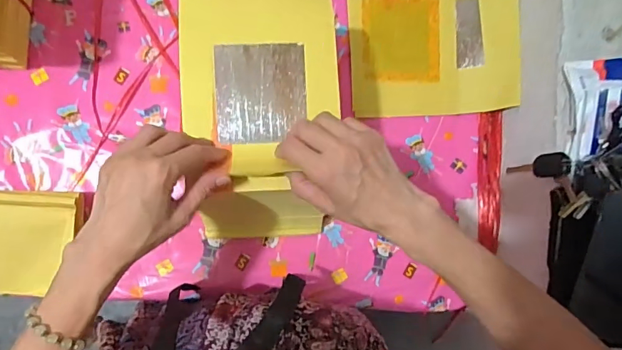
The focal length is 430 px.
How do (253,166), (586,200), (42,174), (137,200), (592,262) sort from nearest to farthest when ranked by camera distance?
1. (137,200)
2. (253,166)
3. (586,200)
4. (42,174)
5. (592,262)

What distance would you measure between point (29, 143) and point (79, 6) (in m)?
0.20

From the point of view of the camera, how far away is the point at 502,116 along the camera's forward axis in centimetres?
66.6

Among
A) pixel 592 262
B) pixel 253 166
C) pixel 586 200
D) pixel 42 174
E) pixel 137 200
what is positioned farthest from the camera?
pixel 592 262

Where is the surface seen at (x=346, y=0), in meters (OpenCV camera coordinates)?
(0.051, -0.262, 0.664)

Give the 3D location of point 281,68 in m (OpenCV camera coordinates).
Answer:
(-0.031, -0.109, 0.448)

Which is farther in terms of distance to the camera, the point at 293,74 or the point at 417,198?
the point at 293,74

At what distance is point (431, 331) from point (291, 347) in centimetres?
53.0

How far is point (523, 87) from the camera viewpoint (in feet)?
2.07

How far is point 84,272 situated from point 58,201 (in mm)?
261

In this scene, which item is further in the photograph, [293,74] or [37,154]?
[37,154]

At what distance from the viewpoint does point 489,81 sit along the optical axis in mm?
666

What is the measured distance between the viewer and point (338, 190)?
1.206ft

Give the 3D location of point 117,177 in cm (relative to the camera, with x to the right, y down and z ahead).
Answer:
(-15.9, 0.3, 34.5)

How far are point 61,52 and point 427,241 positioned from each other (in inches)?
21.53

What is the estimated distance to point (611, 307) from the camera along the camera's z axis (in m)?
0.58

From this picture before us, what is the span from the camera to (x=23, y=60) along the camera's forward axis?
1.856ft

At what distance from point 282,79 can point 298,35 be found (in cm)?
4.9

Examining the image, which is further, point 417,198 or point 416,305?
point 416,305

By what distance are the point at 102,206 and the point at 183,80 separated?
0.15 m

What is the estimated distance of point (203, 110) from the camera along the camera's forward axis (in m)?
0.43

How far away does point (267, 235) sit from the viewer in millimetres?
591

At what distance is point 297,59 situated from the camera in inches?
17.70
